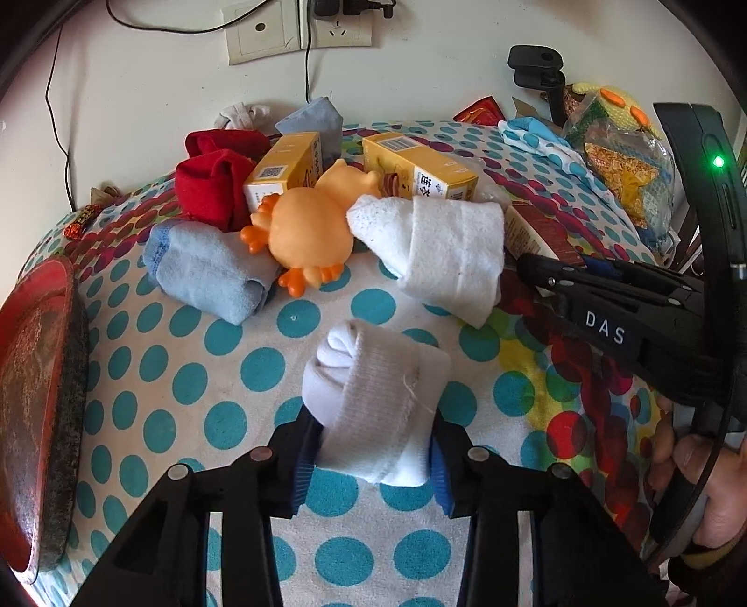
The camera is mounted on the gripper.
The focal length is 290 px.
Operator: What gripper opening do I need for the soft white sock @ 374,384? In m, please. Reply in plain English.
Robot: The soft white sock @ 374,384 is roughly 0.046 m across.
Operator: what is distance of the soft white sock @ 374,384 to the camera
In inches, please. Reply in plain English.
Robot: From where the picture was taken, the soft white sock @ 374,384 is about 3.6 in away.
